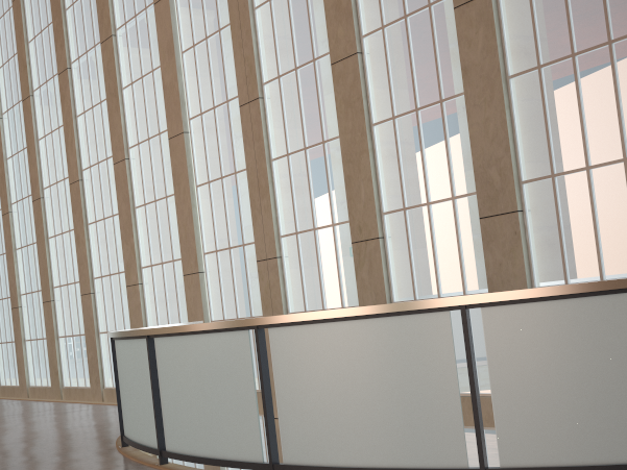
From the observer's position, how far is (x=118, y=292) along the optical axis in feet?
87.1

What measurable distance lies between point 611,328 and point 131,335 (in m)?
6.46

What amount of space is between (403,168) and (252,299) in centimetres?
570

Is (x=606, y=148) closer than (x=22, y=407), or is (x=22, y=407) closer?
(x=606, y=148)

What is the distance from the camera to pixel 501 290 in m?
15.0

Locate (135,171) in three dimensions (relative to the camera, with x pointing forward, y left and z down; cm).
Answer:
(2531, 493, -176)

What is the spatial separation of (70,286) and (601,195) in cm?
1983

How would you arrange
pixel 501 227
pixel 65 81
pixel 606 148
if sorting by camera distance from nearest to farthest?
pixel 606 148
pixel 501 227
pixel 65 81

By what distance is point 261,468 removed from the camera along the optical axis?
32.2 ft

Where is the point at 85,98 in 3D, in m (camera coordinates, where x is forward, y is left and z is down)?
(27.70, 6.91, -4.13)

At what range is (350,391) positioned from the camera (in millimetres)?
9058

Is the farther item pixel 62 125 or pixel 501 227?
pixel 62 125

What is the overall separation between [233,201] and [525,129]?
8505mm

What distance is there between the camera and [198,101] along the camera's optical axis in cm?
2245

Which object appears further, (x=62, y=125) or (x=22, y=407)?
(x=62, y=125)

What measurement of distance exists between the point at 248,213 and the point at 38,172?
12549mm

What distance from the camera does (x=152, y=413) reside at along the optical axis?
38.7ft

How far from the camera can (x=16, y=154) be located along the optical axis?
32615mm

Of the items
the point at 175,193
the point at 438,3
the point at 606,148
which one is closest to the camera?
the point at 606,148

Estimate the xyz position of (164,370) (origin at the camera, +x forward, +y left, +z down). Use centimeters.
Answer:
(1137, 186, 169)

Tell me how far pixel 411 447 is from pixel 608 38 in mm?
7499

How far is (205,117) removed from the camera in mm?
22261

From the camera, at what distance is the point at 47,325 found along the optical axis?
30.7m
